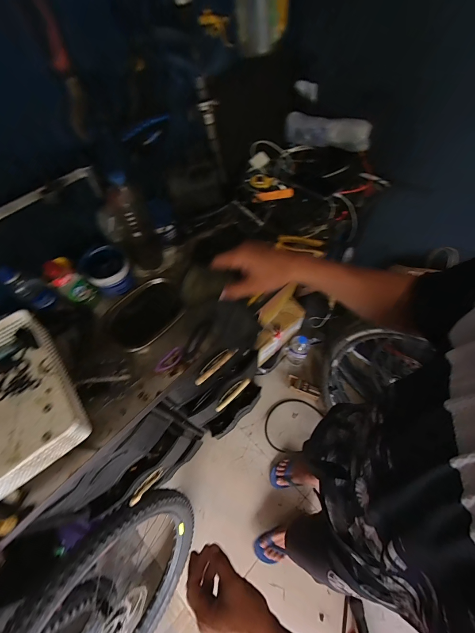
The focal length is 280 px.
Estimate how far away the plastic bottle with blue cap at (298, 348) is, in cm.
136.7
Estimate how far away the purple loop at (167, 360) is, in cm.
64.6
